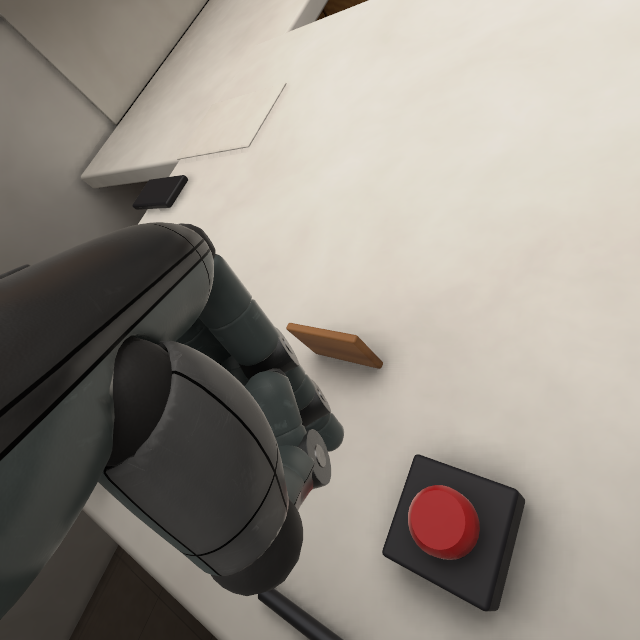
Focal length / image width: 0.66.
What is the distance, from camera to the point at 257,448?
9.6 centimetres

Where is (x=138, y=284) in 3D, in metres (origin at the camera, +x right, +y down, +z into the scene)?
(-0.040, -0.008, 0.095)

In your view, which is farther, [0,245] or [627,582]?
[0,245]

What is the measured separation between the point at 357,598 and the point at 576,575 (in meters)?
0.184

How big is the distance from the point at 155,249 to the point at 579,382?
1.298ft

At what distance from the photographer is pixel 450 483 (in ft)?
1.183

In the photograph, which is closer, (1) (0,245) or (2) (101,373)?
(2) (101,373)

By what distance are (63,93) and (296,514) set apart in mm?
1777

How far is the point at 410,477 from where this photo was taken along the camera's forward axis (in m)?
0.380

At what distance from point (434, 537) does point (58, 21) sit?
1812mm

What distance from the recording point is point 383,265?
22.53 inches

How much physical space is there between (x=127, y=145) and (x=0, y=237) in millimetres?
496

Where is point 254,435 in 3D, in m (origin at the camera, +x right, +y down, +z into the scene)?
(-0.015, 0.026, 0.096)

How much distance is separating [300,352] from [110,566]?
5.817 ft

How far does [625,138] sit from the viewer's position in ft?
1.576

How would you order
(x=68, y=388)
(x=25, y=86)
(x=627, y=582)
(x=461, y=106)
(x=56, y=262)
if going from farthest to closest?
(x=25, y=86)
(x=461, y=106)
(x=627, y=582)
(x=56, y=262)
(x=68, y=388)

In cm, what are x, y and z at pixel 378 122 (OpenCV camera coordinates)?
(10.1, -34.0, 73.8)

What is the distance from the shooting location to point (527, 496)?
0.363 metres

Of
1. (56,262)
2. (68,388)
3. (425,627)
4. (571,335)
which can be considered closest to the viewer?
(68,388)

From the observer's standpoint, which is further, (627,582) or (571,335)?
(571,335)

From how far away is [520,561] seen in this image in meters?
0.344

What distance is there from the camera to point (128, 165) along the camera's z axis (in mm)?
1290

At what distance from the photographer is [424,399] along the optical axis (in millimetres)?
451
